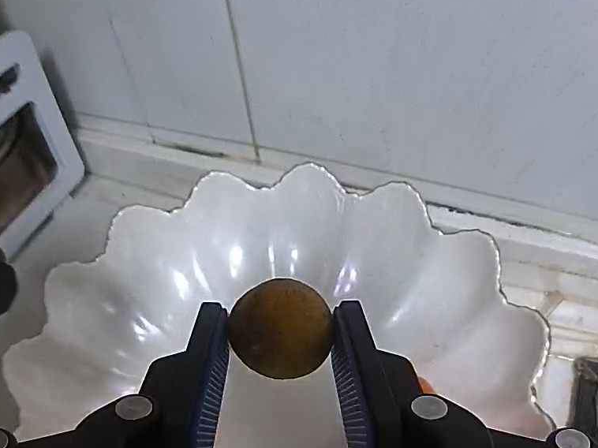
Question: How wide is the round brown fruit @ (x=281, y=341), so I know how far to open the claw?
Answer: approx. 2.6 cm

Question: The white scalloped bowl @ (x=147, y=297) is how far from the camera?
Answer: approx. 30.0 cm

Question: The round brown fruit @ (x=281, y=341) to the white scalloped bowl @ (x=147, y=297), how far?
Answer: approx. 21.1 cm

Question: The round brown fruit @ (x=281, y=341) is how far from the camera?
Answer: approx. 11.1 cm

